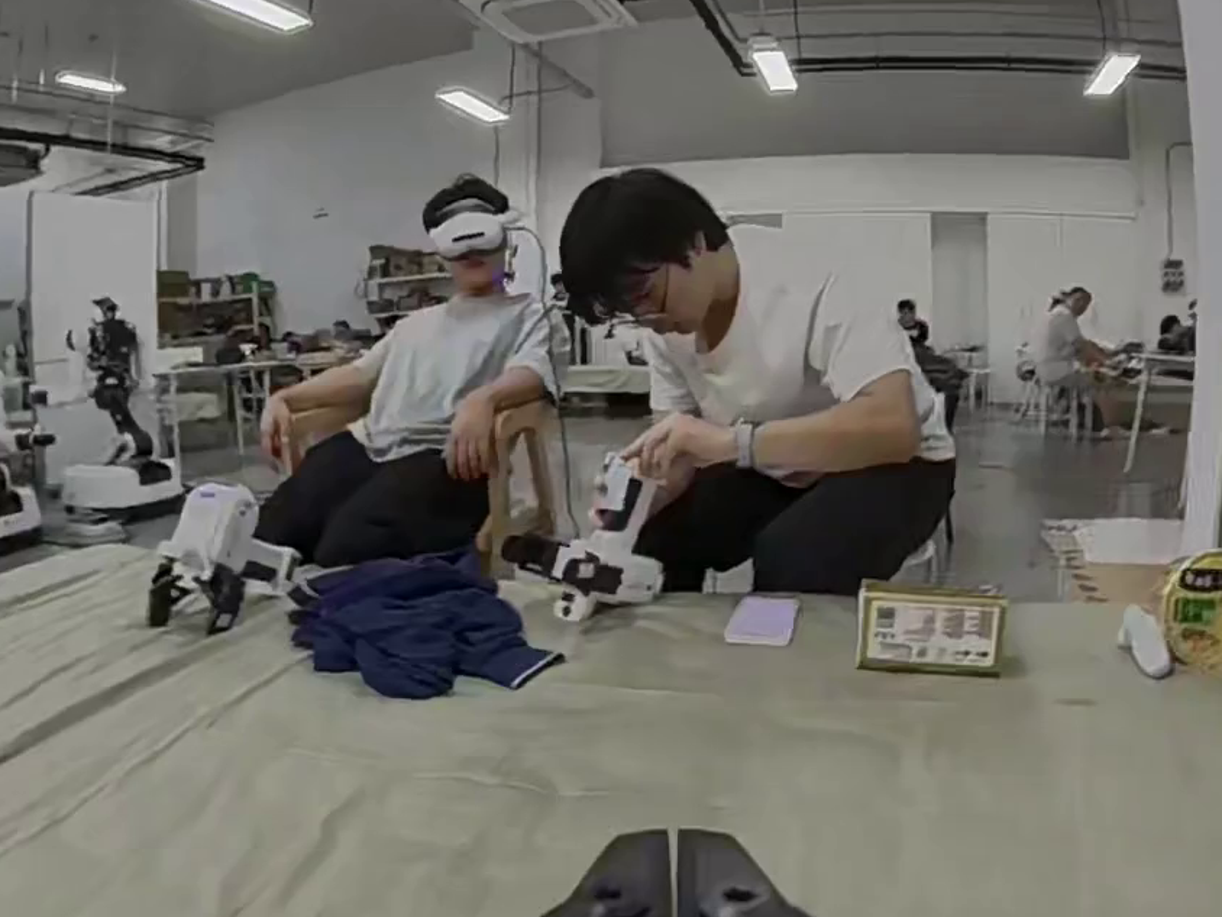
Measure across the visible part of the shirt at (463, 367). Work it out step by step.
Physical size ≈ 41.7 cm
Edge pixels: (370, 399), (549, 339)
Apparent size = √((549 − 370)² + (399 − 339)²) = 189 px
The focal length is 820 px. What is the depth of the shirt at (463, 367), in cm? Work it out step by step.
Distance from the camera = focal length × physical size ÷ apparent size = 820 × 41.7 ÷ 189 = 180.9 cm
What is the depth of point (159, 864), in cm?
47.1
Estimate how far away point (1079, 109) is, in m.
7.763
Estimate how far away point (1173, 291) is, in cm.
783.4
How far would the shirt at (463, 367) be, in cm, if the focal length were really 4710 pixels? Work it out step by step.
Distance from the camera = focal length × physical size ÷ apparent size = 4710 × 41.7 ÷ 189 = 1039.2 cm
